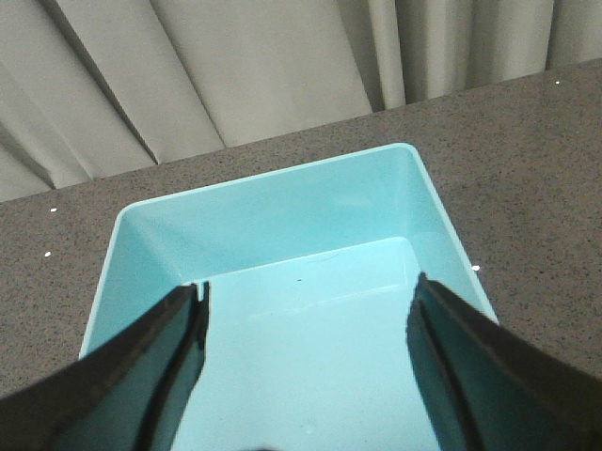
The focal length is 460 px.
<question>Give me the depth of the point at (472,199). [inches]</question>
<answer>Close to 17.3 inches.</answer>
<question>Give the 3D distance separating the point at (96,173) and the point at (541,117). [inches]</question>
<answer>I'd say 20.8 inches.</answer>
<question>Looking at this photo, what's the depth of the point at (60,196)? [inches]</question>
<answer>Roughly 22.9 inches from the viewpoint.</answer>
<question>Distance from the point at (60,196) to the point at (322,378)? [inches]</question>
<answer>About 16.6 inches apart.</answer>
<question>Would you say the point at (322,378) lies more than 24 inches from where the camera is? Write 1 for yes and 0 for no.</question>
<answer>0</answer>
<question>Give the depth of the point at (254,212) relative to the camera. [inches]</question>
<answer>Roughly 15.1 inches from the viewpoint.</answer>
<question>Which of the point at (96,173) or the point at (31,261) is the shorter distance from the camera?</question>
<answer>Going with the point at (31,261).</answer>
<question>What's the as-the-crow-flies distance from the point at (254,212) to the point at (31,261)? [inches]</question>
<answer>About 11.4 inches.</answer>
